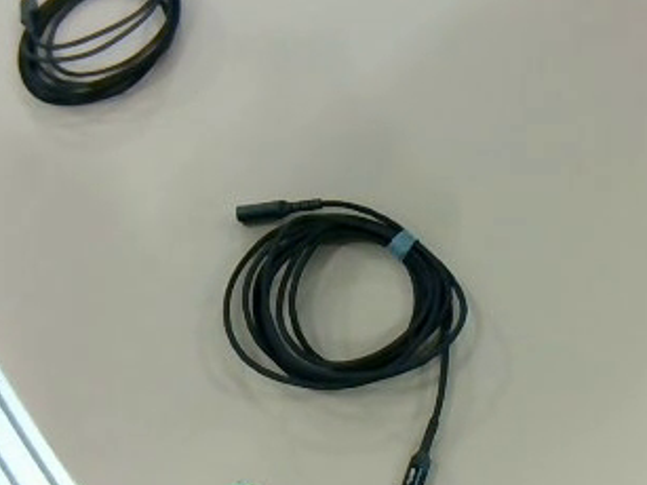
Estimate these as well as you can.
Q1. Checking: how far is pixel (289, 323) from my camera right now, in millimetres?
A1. 479 millimetres.

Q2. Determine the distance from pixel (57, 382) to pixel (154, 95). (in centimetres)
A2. 22.2 centimetres.

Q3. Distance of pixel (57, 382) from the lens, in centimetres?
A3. 47.4 centimetres.

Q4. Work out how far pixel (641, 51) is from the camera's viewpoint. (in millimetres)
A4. 568 millimetres.

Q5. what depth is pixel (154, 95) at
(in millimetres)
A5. 564 millimetres.

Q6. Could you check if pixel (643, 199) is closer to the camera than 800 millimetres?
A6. Yes.

